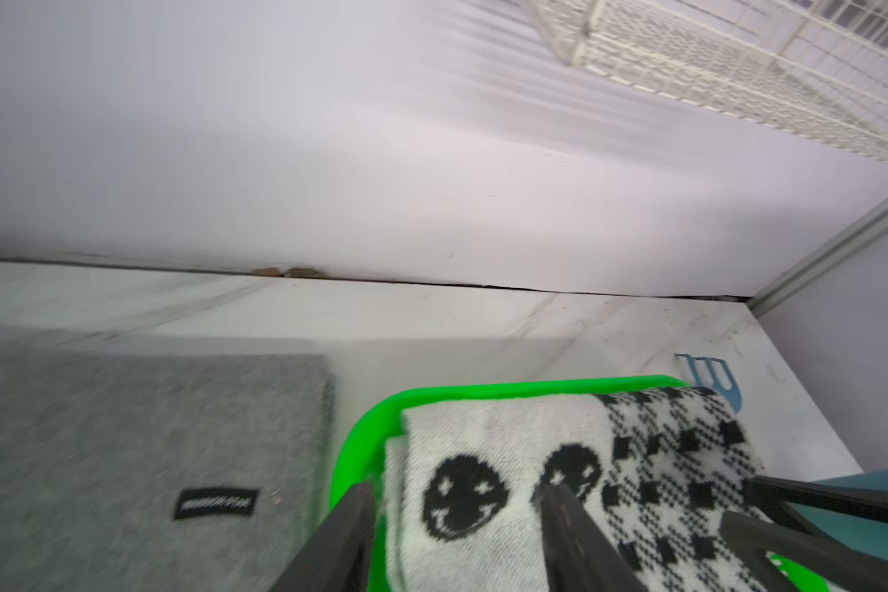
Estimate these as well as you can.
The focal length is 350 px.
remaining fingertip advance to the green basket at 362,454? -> 0.12 m
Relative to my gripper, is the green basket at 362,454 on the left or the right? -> left
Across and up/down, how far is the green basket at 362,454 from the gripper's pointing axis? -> 0.08 m left / 0.12 m down
